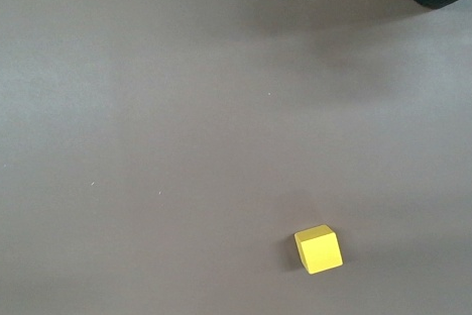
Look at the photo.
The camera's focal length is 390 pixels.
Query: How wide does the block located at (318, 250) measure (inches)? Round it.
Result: roughly 2 in
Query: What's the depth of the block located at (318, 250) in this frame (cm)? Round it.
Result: Somewhere near 54 cm.
